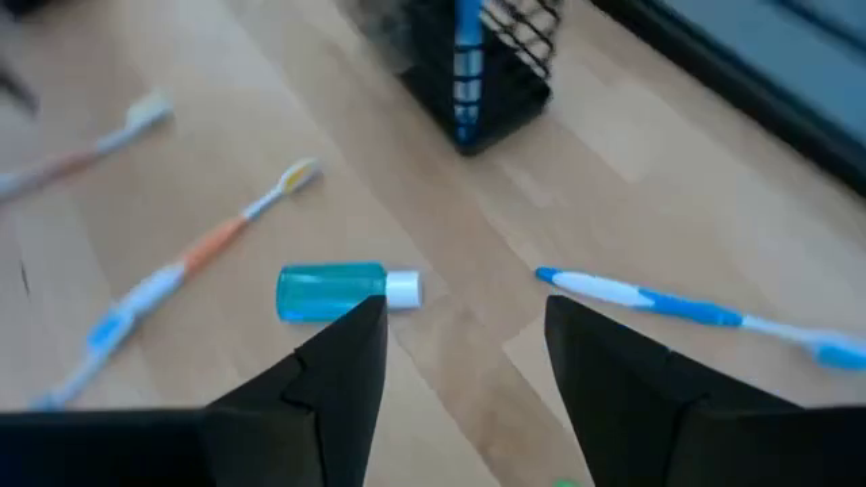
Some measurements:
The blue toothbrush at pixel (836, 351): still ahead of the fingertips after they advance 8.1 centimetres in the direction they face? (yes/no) yes
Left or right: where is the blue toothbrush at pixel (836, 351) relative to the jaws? right
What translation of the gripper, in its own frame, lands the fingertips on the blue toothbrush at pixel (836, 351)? 20.9 centimetres to the right, 8.3 centimetres down, 10.4 centimetres forward
